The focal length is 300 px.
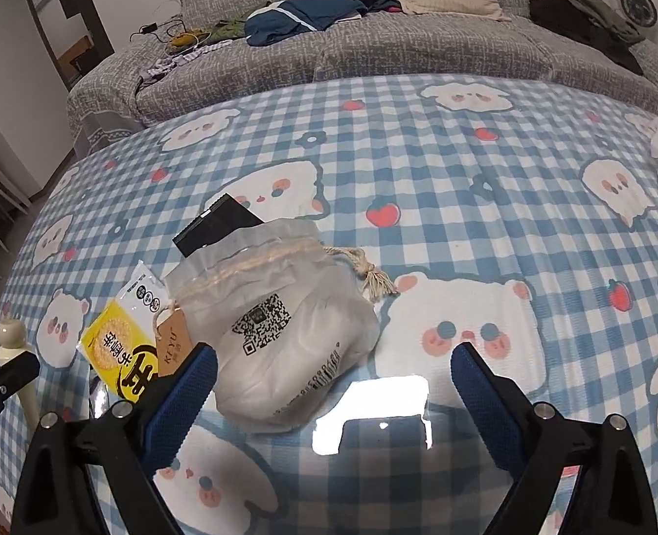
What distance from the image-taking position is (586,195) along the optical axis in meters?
0.180

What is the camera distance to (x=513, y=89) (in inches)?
11.03

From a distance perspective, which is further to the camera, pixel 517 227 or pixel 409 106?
pixel 409 106

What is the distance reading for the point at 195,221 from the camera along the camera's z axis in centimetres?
22.9

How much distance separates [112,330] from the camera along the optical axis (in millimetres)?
170

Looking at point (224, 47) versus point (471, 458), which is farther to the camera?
point (224, 47)

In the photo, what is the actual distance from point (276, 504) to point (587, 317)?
0.679 ft

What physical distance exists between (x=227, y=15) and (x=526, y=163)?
4.364 ft

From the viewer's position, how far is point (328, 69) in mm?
650

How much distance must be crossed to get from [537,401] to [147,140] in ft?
1.663

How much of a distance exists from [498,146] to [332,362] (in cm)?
23.3

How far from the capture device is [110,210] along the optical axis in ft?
0.902

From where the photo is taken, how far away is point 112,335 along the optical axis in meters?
0.168

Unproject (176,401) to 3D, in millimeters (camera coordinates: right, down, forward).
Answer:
(-47, 41, 78)

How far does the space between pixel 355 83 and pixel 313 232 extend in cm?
24.4

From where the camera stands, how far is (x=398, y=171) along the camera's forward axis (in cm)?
22.2

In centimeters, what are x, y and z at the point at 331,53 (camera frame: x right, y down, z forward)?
(0.3, -54.3, 62.5)

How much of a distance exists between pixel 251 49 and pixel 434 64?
508 millimetres

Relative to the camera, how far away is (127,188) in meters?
0.290

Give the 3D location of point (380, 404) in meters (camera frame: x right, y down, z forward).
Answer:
(0.025, 0.068, 0.138)

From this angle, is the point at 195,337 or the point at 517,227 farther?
the point at 517,227

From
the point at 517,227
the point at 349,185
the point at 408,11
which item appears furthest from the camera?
the point at 408,11

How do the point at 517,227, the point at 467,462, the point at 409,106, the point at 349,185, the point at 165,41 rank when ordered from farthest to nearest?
the point at 165,41 → the point at 409,106 → the point at 349,185 → the point at 517,227 → the point at 467,462
